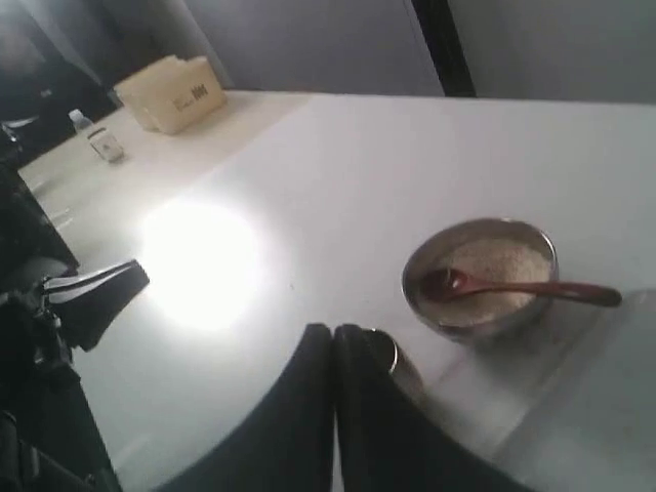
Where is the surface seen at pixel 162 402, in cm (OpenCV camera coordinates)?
(-21.2, 23.1, 65.8)

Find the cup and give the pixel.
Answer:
[385, 353]

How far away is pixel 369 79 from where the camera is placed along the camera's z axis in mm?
1802

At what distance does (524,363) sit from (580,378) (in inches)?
1.87

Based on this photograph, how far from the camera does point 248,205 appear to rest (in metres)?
1.003

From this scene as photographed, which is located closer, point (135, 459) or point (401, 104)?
point (135, 459)

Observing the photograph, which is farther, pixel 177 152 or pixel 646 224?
pixel 177 152

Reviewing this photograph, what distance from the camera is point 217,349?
685 millimetres

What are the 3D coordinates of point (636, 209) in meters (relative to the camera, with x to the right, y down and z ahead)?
(0.321, -0.015, 0.529)

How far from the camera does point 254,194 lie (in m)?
1.032

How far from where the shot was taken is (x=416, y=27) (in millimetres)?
1455

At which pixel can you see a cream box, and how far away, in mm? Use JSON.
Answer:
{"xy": [174, 92], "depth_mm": 1808}

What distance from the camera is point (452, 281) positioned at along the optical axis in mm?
503

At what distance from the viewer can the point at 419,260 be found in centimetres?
52.6

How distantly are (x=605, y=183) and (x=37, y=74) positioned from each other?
3.889 m

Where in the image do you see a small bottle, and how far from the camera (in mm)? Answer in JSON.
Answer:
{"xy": [99, 140], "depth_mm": 1955}

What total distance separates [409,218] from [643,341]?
13.40 inches

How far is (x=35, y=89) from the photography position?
3499 millimetres

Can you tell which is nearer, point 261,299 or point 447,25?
point 261,299

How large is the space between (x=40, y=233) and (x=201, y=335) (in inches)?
46.53
